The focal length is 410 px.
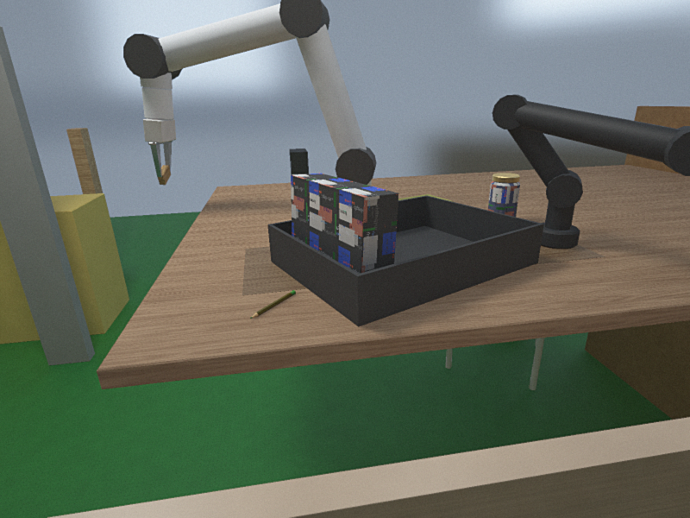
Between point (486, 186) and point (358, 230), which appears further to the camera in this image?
point (486, 186)

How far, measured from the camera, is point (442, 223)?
93.4 cm

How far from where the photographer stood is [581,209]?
1106 mm

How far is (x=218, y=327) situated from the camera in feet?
1.86

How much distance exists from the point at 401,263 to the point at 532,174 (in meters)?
1.27

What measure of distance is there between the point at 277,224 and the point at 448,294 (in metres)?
0.34

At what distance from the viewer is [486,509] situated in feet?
0.68

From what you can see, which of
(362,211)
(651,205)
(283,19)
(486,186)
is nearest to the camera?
(362,211)

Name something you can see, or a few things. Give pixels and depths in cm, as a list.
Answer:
- jar (504, 193): 95.5 cm
- box (345, 220): 60.3 cm
- pencil (273, 304): 61.7 cm

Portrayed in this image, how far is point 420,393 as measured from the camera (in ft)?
6.06

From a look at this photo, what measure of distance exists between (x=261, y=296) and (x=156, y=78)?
2.378 ft

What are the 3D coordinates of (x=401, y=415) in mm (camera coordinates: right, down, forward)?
(236, 654, 1718)

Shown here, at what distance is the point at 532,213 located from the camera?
107.7cm

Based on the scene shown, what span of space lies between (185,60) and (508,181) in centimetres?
83.4

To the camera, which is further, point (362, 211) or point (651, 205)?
point (651, 205)

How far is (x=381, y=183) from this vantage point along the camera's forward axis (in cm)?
151.5

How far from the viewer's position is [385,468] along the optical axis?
0.685 ft

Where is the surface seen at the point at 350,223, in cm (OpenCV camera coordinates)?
(0.8, -5.2, 59.2)
